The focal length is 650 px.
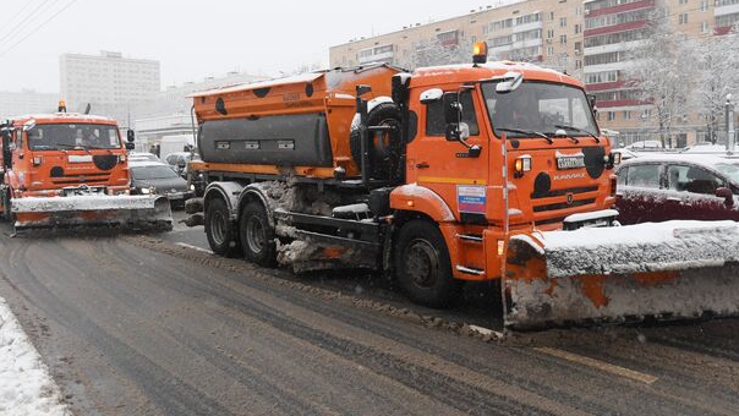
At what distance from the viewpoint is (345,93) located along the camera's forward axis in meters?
8.33

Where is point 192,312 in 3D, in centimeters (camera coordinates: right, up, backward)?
(-192, -113, -716)

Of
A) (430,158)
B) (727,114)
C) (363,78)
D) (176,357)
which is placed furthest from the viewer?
(727,114)

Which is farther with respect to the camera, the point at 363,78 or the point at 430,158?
the point at 363,78

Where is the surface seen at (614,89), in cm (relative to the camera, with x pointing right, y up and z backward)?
(2575, 1240, -6755)

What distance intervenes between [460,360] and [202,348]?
2315 mm

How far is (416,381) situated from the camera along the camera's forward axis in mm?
4892

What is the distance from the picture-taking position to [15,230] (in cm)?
1387

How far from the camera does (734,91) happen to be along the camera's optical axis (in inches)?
1977

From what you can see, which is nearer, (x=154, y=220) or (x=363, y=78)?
(x=363, y=78)

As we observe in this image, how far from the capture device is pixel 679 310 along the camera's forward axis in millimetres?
5685

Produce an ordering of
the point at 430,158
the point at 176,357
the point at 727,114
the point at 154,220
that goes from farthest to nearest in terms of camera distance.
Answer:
the point at 727,114, the point at 154,220, the point at 430,158, the point at 176,357

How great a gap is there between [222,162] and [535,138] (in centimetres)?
607

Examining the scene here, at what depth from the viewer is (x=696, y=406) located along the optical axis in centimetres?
422

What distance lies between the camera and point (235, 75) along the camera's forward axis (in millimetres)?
75462

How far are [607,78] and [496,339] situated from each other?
68446mm

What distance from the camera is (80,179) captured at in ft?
45.8

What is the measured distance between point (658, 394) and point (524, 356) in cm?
114

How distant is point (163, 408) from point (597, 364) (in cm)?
326

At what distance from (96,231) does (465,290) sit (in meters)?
10.0

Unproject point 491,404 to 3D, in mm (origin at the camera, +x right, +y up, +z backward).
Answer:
(827, -1332, -4423)

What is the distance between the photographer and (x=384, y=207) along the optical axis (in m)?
7.38
